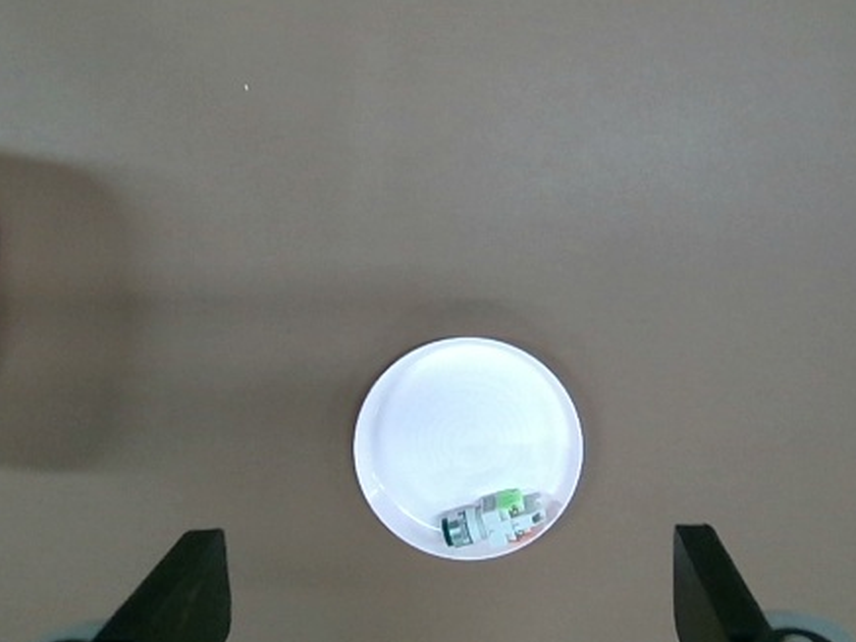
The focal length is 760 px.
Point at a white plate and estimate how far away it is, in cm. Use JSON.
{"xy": [468, 419], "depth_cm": 62.3}
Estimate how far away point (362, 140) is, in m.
0.608
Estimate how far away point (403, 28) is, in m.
0.601
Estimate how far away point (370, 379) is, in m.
0.624
